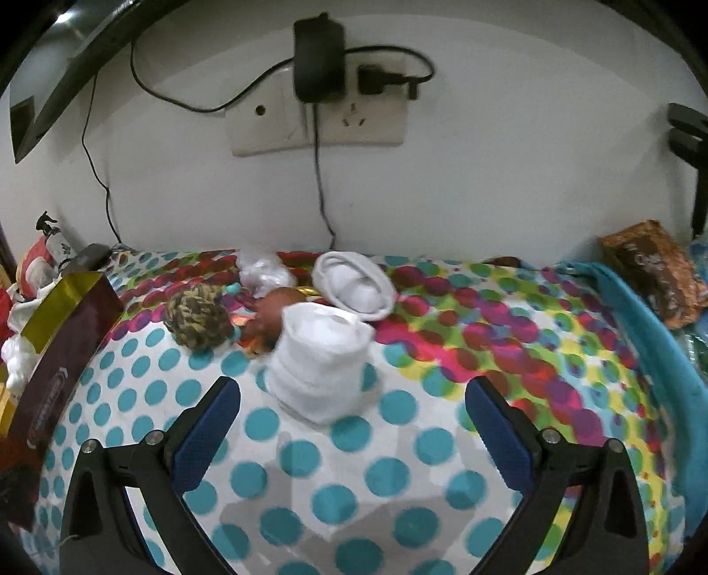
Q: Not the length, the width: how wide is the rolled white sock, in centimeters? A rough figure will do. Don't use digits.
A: five centimetres
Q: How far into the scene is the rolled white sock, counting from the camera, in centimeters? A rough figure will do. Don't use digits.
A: twelve centimetres
